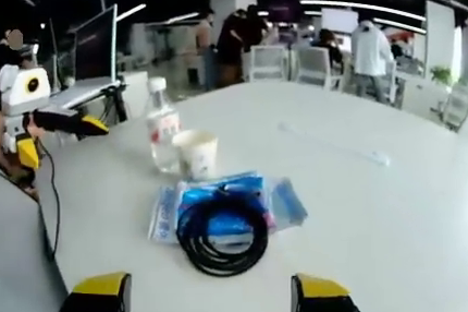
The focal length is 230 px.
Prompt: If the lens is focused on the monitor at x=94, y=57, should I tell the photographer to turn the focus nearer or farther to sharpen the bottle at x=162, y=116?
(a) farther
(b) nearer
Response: (b)

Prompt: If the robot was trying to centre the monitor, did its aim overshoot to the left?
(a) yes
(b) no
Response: (b)

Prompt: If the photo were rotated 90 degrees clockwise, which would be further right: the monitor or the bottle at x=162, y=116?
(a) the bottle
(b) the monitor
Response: (b)

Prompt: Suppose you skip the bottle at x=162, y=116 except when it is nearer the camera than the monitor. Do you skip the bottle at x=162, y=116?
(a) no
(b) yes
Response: (a)

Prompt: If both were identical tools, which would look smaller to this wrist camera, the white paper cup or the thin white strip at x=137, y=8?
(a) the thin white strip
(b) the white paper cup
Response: (a)

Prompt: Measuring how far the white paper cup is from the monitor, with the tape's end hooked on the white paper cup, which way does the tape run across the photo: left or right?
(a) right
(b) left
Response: (b)

